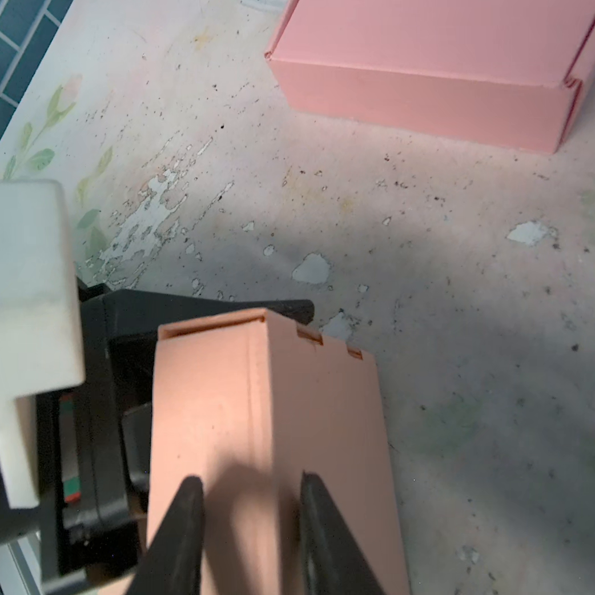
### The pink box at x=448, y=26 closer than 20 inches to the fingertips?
Yep.

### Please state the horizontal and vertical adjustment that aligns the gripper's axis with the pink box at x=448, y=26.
3.6 inches to the right, 4.0 inches up.

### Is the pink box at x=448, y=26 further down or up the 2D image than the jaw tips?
Up.

